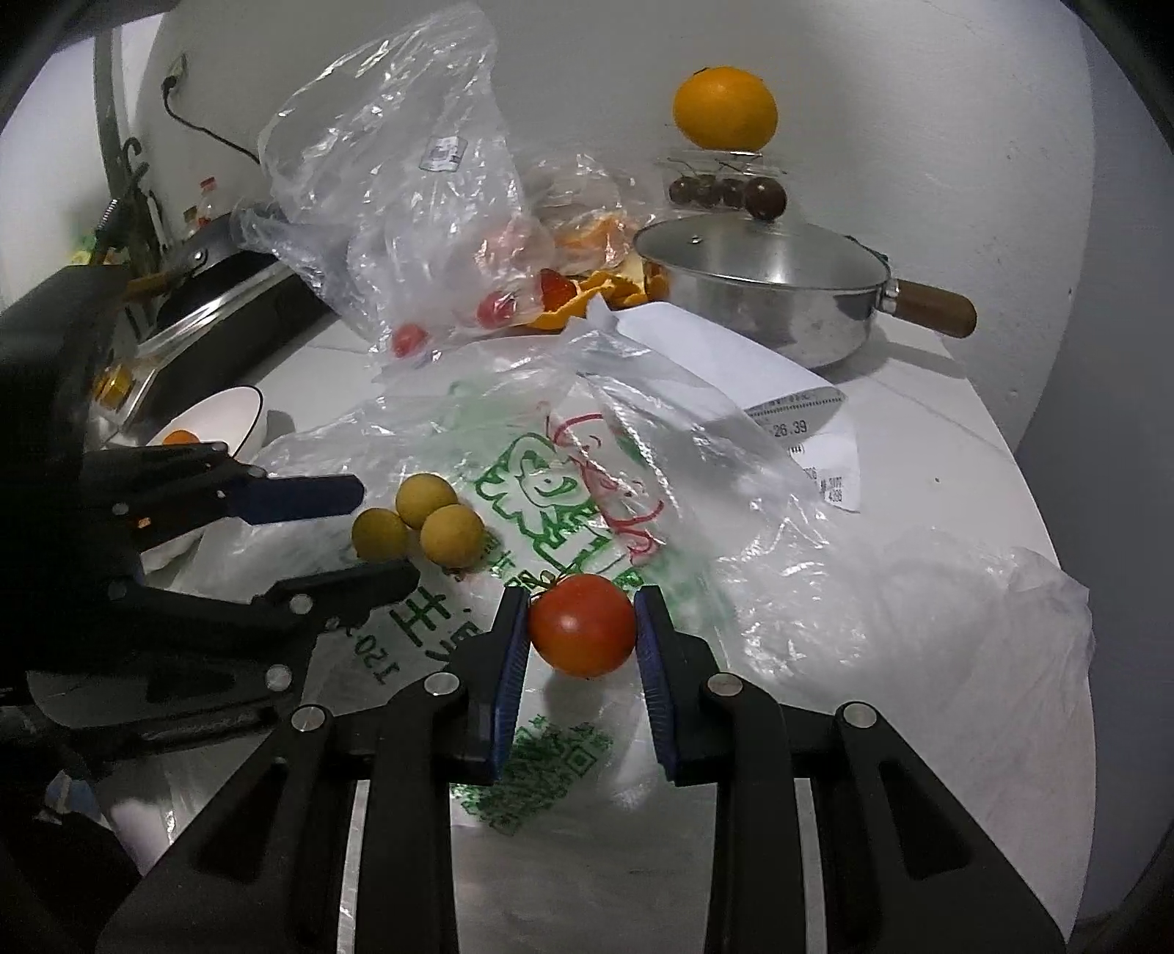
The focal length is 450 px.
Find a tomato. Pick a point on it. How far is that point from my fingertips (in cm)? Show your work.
Where the fingertips would meet: at (584, 604), depth ≈ 12.9 cm
Tomato: at (585, 621), depth ≈ 10.7 cm
Forward = object depth − fingertip depth = 10.7 − 12.9 = -2.2 cm
Right of the fingertips ≈ 0.0 cm
Down from the fingertips ≈ -0.2 cm
Distance = √(forward² + right² + down²) = √((-2.2)² + 0.0² + (-0.2)²) = 2.2 cm
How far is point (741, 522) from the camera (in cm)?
13.8
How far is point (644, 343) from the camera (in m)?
0.150
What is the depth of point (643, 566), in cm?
16.2
